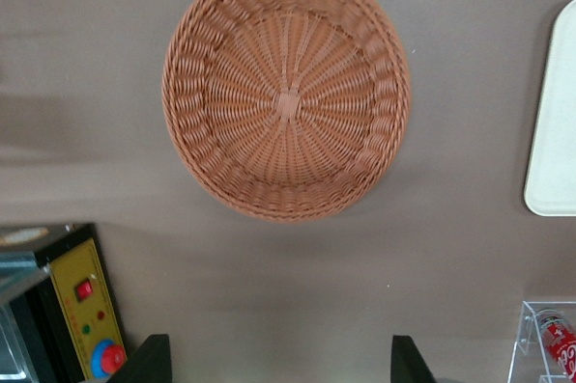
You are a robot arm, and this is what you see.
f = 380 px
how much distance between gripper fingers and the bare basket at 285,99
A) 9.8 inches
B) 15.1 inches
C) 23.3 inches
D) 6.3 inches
B) 15.1 inches
